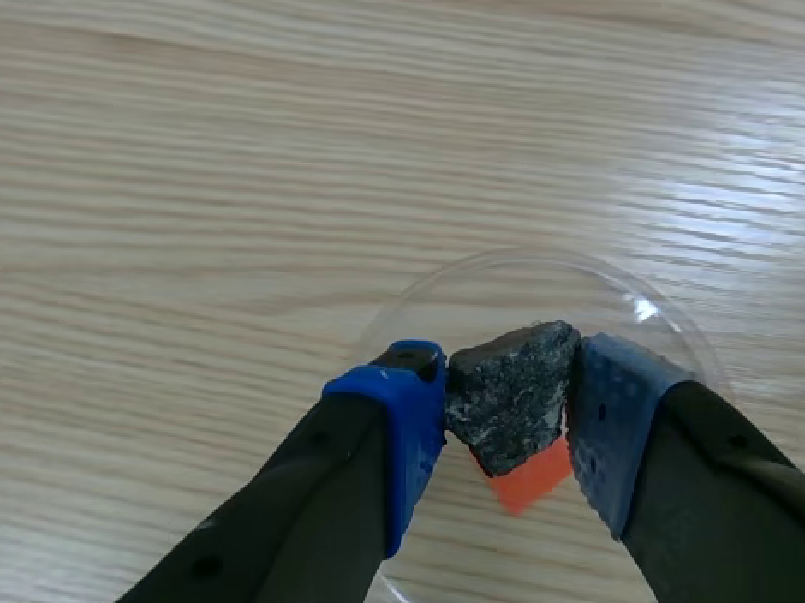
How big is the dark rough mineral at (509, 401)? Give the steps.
Physical size: about 2.6 cm
Endpoints: (447, 425), (567, 380)
Apparent size = sqrt((567 - 447)^2 + (425 - 380)^2) = 128 px
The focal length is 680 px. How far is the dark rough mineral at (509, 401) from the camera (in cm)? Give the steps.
Depth = focal length * physical size / apparent size = 680 * 2.6 / 128 = 13.8 cm
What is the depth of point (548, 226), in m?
0.16
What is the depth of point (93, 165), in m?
0.17
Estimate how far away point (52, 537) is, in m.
0.17
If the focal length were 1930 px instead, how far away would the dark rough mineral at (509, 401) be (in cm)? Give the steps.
Depth = focal length * physical size / apparent size = 1930 * 2.6 / 128 = 39.2 cm
